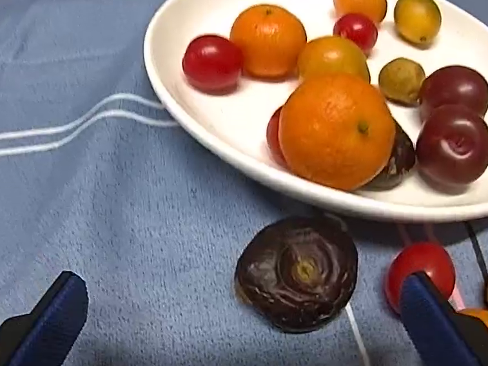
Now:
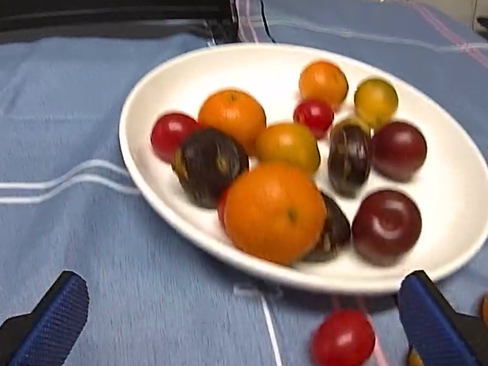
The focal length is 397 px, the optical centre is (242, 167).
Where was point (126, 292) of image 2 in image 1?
[166, 239]
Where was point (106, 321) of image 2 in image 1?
[145, 274]
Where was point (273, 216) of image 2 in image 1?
[340, 132]
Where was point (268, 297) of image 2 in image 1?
[331, 230]
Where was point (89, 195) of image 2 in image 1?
[115, 132]
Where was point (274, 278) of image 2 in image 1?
[340, 206]
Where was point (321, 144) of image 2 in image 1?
[369, 60]
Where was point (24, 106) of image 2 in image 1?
[35, 50]
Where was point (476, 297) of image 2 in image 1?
out of view
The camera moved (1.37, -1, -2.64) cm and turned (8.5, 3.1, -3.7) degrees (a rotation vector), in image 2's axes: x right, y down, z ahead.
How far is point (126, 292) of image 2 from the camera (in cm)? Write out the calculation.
Match in image 1: (166, 239)
Lens distortion: too large to triangulate
Estimated depth ~ 18.2 cm
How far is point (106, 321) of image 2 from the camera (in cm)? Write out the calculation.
Match in image 1: (145, 274)
Lens distortion: too large to triangulate
Estimated depth ~ 16.9 cm
